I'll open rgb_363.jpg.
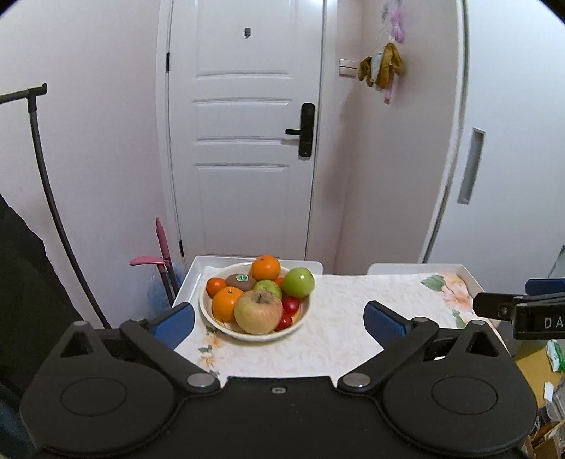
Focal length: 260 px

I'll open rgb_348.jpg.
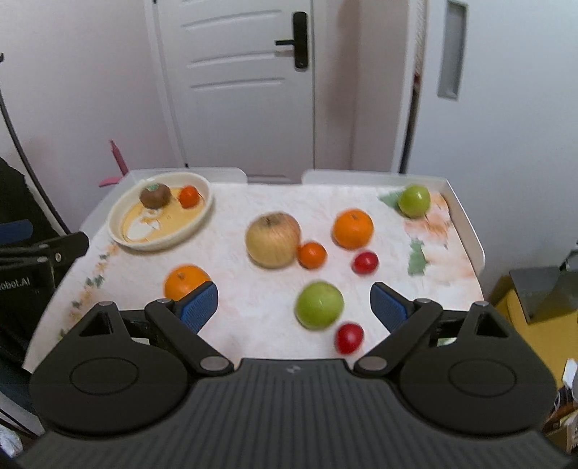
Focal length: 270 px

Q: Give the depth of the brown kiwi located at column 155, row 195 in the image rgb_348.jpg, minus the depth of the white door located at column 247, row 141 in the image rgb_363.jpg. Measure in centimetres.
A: -79.3 cm
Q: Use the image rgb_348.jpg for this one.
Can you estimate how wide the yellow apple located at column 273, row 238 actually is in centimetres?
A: around 6.8 cm
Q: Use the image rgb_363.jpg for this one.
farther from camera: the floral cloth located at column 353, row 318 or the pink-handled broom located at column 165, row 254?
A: the pink-handled broom
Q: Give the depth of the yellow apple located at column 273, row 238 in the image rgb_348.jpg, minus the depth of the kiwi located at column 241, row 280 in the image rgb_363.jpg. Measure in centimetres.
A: -15.1 cm
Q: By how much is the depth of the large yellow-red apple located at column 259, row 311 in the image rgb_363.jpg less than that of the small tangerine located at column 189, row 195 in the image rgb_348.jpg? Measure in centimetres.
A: 7.0 cm
